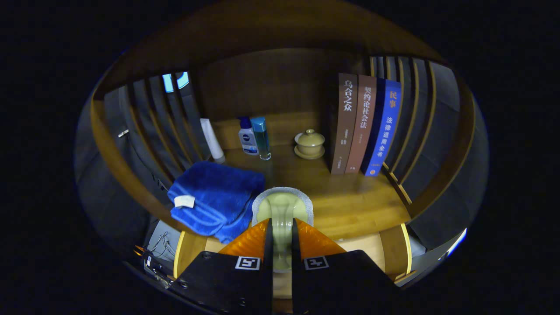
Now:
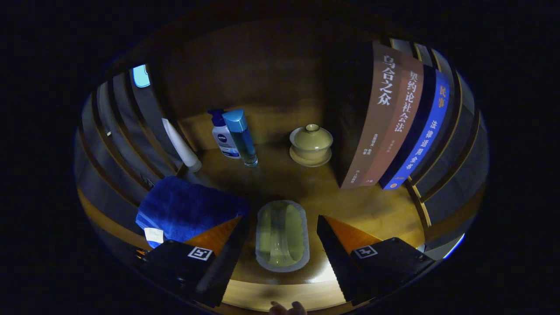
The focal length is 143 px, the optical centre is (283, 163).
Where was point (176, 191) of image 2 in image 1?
[210, 169]
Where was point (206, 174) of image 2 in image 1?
[229, 165]
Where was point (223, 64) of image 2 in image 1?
[249, 85]
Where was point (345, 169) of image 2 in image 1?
[332, 158]
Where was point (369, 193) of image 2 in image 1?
[356, 179]
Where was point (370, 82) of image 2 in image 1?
[338, 98]
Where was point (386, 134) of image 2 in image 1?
[355, 130]
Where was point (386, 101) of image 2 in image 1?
[348, 108]
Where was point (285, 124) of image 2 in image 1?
[292, 131]
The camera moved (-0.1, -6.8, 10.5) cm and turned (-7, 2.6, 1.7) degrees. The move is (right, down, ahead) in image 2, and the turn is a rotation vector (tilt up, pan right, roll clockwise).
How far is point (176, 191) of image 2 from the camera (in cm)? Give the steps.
In image 1: (210, 169)
Lens distortion: too large to triangulate
Depth ≈ 18.1 cm
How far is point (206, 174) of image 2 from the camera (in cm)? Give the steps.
In image 1: (229, 165)
Lens distortion: too large to triangulate
Depth ≈ 30.3 cm
